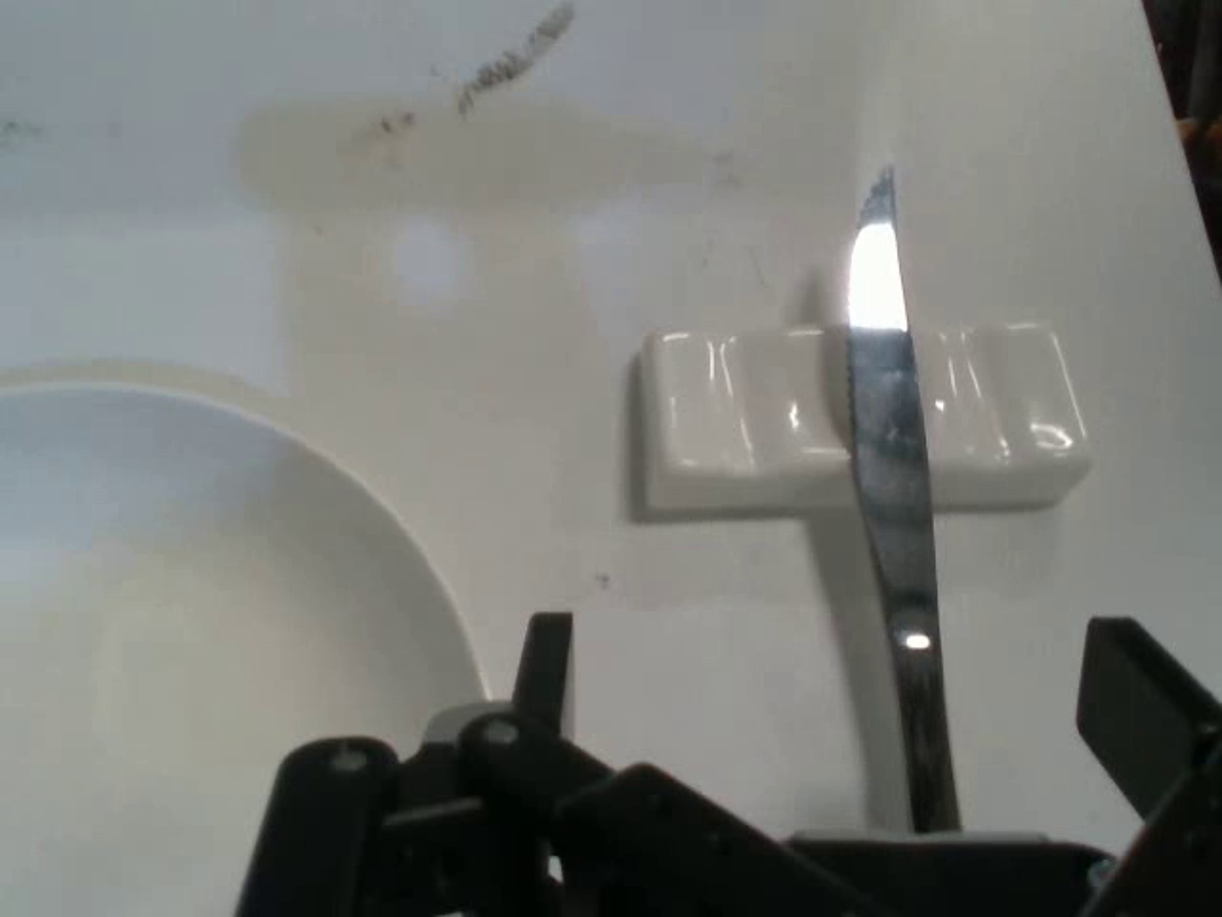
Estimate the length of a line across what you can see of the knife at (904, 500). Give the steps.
True size ≈ 1.5 cm
Endpoints: (860, 506), (929, 498)
Size in pixels = sqrt((929 - 860)^2 + (506 - 498)^2) = 69 px
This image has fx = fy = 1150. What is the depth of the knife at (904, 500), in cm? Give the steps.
Depth = focal length * true size / size in pixels = 1150 * 1.5 / 69 = 25.0 cm
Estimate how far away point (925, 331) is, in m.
0.269
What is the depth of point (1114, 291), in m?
0.294
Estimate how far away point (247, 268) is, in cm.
27.7
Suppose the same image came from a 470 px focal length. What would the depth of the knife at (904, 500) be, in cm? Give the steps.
Depth = focal length * true size / size in pixels = 470 * 1.5 / 69 = 10.2 cm
